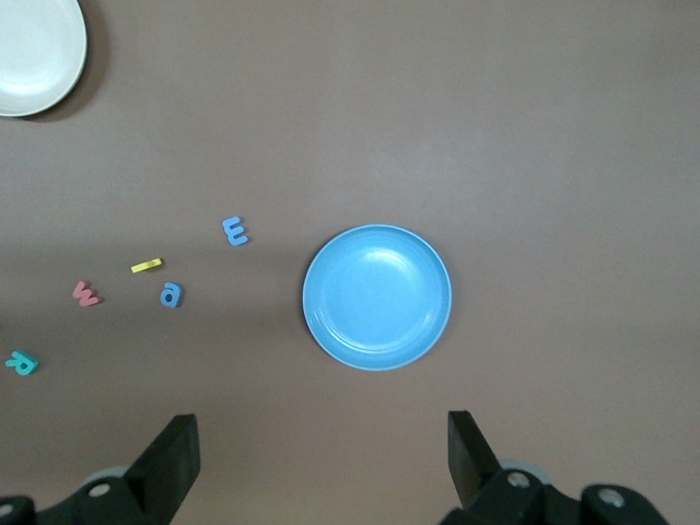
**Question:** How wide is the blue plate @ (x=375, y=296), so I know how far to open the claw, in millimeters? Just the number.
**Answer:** 199

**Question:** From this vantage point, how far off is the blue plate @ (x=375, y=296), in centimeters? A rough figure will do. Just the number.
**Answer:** 58

